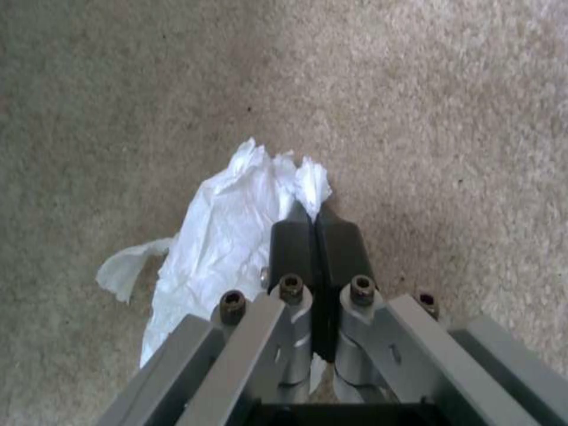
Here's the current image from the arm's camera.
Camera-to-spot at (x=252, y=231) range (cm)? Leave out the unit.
13.1
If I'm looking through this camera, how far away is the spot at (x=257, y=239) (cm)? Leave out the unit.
13.0
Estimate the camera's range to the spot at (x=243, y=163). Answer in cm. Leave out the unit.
14.1
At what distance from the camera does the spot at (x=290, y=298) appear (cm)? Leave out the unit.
9.2
